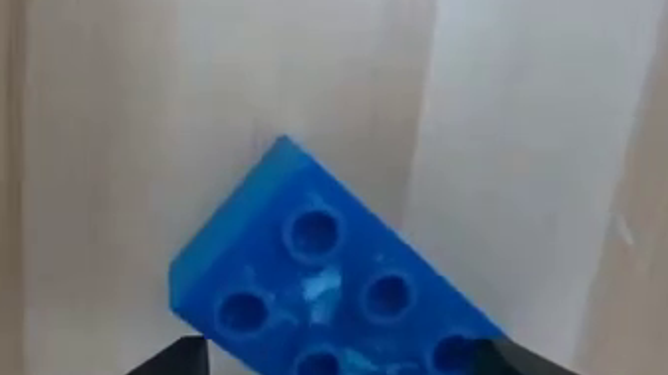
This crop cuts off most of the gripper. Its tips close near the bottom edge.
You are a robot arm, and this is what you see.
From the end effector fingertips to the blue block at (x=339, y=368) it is 0.3 centimetres.
